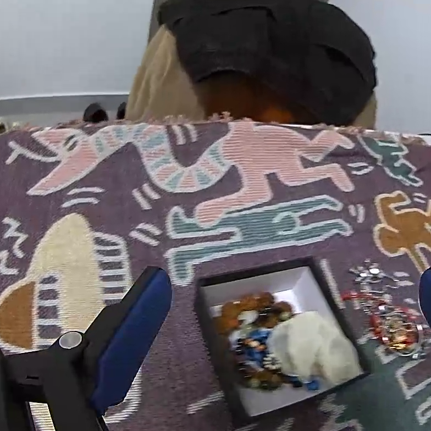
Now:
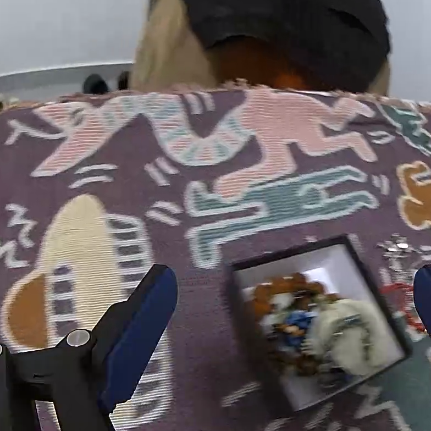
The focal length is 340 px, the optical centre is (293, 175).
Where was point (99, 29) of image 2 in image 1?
[100, 59]
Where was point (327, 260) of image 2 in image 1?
[295, 282]
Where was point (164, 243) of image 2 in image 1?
[144, 261]
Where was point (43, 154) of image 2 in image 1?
[39, 174]
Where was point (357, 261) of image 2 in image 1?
[323, 284]
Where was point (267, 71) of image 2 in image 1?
[254, 104]
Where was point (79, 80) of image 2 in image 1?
[81, 108]
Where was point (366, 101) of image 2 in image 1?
[347, 134]
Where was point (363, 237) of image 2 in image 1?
[335, 262]
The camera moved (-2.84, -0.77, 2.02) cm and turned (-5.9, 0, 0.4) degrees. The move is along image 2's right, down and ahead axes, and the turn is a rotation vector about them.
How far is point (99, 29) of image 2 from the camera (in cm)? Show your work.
In image 1: (100, 59)
Lens distortion: too large to triangulate
Estimated depth ≈ 131.1 cm
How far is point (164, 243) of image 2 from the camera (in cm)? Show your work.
In image 1: (144, 261)
Lens distortion: too large to triangulate
Estimated depth ≈ 28.4 cm
